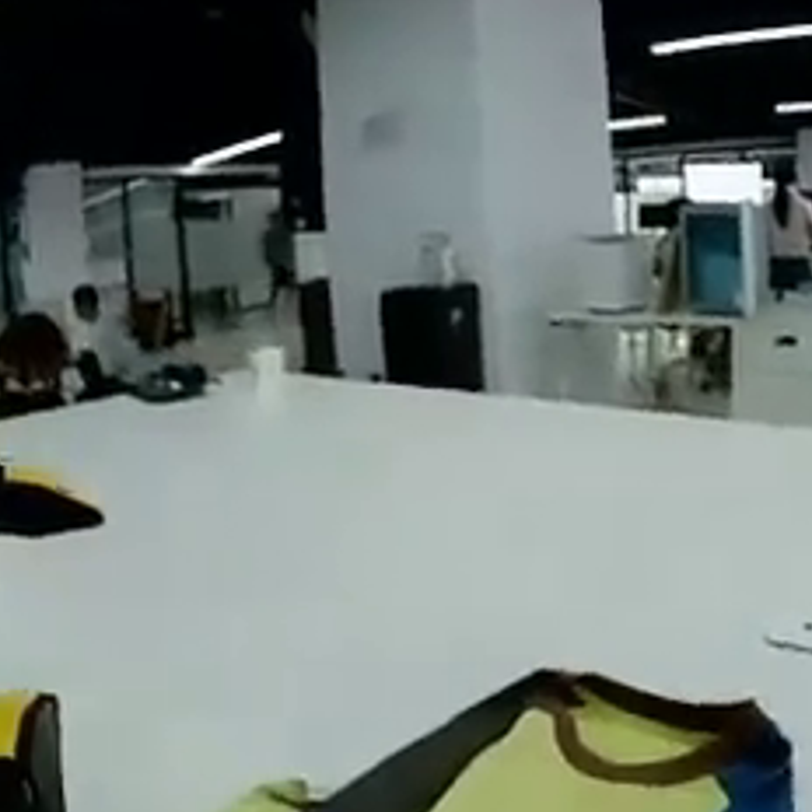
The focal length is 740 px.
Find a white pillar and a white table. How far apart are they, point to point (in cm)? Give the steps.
White pillar: at (470, 155), depth: about 299.1 cm
White table: at (435, 523), depth: about 81.4 cm
Difference across the image: about 110.8 cm
Depth difference = 299.1 - 81.4 = 217.7 cm
Total distance = sqrt(difference across the image^2 + depth difference^2) = sqrt(110.8^2 + 217.7^2) = 244.3 cm
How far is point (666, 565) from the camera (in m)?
0.668
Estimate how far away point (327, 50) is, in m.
3.380
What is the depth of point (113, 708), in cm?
45.7
